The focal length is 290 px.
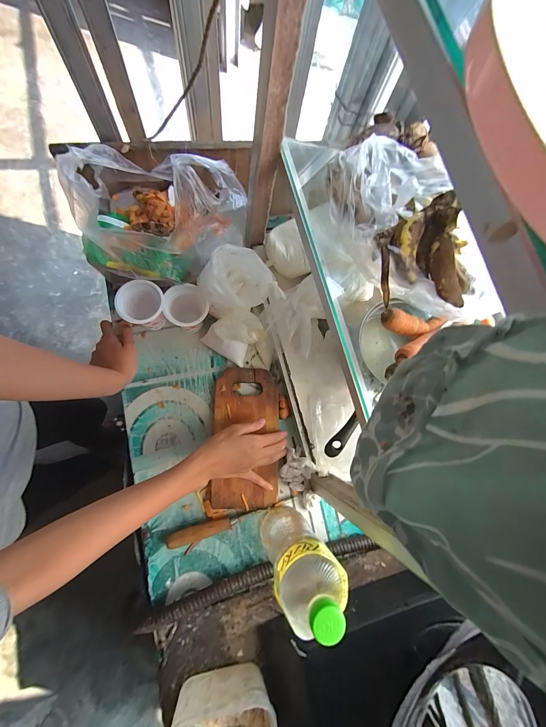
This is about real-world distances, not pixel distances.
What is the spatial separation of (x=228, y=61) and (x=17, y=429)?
2080mm

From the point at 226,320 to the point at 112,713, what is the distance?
146.4cm

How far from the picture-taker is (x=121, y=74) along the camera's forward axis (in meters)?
0.41

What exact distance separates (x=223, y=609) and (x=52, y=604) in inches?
42.13

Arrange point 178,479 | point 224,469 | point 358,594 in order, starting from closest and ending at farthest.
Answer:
1. point 178,479
2. point 224,469
3. point 358,594

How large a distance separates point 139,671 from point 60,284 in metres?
1.55

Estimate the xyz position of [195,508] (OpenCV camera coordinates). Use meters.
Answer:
(-0.127, 0.239, 0.476)

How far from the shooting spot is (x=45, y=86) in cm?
146.9

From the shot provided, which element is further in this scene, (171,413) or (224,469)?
(171,413)

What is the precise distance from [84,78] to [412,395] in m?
0.50

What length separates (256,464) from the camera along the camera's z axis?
0.45 m

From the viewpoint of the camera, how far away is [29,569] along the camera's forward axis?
27.6cm

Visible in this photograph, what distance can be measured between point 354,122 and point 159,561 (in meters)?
0.84

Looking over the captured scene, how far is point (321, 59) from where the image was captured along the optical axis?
2.04 m

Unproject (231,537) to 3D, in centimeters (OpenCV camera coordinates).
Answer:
(-6.8, 28.7, 47.7)

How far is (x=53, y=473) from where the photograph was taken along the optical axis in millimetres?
921

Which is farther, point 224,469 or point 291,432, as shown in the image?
point 291,432

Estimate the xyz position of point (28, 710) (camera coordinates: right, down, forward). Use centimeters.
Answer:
(-83.3, 118.2, 98.4)

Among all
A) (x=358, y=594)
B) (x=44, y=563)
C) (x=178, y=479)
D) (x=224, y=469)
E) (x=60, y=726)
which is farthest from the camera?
(x=60, y=726)

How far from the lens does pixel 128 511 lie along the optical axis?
1.119 feet

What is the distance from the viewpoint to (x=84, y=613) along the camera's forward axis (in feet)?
3.39

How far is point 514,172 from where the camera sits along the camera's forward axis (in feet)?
0.36
